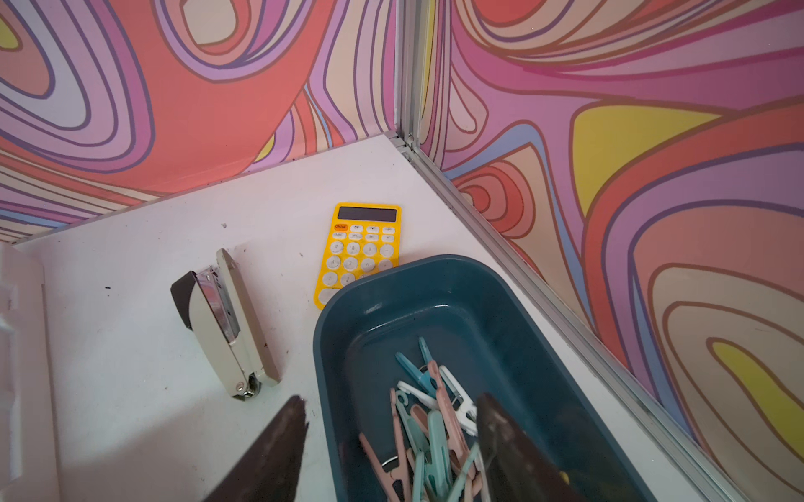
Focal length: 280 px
[request] Would the hand remain short of the blue tub seen at <435, 295> following a 30cm forward move along its axis?
[reply] No
[request] am i left of the blue tub seen at <435, 295>
[reply] Yes
